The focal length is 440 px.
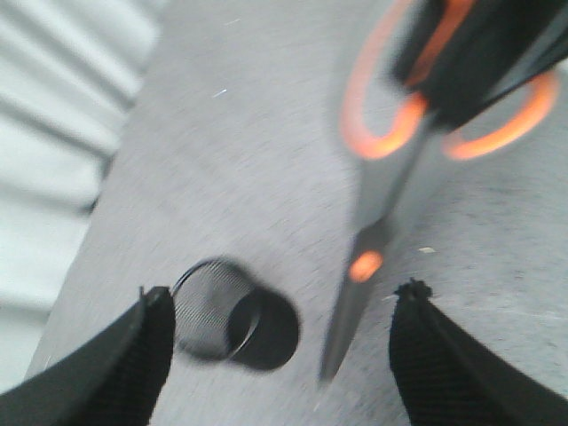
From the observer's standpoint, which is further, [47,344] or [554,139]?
[47,344]

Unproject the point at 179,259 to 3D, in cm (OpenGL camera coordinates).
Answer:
(-12.3, -7.5, -51.3)

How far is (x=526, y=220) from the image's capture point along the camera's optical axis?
15.07 inches

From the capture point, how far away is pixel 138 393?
8.8cm

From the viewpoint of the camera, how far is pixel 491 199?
0.402 m

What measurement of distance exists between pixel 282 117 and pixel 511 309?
0.329 meters

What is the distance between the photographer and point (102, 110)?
65.2cm

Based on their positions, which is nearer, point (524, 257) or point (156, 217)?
point (524, 257)

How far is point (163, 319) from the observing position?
100 millimetres

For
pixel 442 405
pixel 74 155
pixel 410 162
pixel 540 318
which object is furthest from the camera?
pixel 74 155

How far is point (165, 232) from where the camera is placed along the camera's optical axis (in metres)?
0.540

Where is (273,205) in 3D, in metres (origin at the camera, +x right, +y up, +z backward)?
(-0.012, -0.012, -0.494)

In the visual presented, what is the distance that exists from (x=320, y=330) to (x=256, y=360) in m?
0.065

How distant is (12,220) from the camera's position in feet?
1.655

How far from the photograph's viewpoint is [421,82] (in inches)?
6.03

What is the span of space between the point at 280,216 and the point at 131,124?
0.314 metres

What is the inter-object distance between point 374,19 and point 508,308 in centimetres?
38.7

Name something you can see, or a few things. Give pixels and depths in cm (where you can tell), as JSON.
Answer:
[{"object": "bucket", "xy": [223, 314]}, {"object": "scissors", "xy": [377, 204], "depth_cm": 19.9}]
